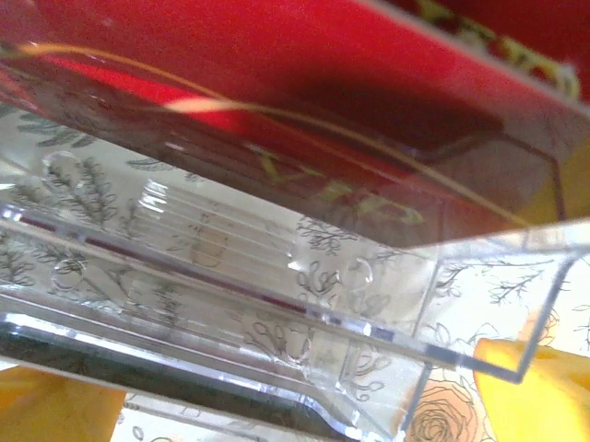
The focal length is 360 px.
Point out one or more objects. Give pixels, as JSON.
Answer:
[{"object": "clear tiered stand", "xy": [277, 304]}]

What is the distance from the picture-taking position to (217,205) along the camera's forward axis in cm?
11.6

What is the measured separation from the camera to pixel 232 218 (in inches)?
4.62

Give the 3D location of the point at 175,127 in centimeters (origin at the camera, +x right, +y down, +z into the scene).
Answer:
(-3.7, -2.8, 10.9)

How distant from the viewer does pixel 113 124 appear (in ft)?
0.360

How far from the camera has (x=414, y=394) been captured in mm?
130

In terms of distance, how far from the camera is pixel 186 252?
0.115 m

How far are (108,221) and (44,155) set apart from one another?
27mm

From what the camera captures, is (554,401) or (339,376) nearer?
(554,401)

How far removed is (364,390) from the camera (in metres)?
0.126

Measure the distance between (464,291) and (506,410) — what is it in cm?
5.6

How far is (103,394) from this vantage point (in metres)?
0.083

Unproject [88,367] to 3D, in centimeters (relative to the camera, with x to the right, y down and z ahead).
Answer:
(-4.5, 3.2, 7.6)

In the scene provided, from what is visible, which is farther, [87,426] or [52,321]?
[52,321]

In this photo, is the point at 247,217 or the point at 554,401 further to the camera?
the point at 247,217

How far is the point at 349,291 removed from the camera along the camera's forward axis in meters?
0.125

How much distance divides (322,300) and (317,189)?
0.124ft

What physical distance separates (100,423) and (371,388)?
0.086 m
